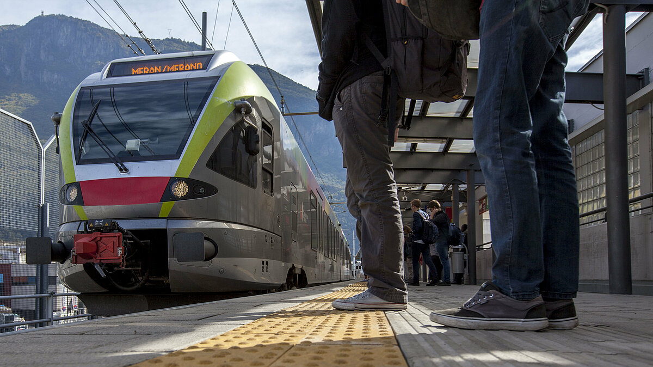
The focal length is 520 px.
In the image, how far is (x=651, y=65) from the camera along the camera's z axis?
10023 millimetres

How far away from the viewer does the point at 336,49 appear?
9.89 feet

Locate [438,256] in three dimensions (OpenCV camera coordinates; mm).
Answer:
(2586, 1680, 12078)

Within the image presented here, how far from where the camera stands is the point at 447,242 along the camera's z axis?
451 inches

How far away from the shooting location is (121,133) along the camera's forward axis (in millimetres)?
6129

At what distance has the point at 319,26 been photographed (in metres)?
8.59

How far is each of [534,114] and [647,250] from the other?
571 centimetres

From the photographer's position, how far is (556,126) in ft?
7.13

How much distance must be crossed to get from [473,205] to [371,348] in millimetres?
15323

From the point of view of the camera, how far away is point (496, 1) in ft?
6.52

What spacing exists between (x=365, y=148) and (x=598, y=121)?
10.5 m

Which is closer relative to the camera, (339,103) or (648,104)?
(339,103)

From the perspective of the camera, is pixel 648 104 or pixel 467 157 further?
pixel 467 157

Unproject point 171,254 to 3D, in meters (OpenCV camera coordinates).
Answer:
(-1.63, 0.74, 5.49)

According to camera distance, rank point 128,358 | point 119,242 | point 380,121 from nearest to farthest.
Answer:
point 128,358 → point 380,121 → point 119,242

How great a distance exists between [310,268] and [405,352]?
30.4ft

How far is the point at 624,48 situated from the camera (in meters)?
6.82

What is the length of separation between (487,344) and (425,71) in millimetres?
1801

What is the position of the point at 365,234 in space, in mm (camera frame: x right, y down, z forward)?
(228, 301, 3057)

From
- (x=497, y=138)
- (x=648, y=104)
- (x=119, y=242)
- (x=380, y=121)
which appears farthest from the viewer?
(x=648, y=104)

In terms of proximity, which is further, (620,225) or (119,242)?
(620,225)

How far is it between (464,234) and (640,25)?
7.23m

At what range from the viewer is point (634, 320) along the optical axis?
2.23 metres
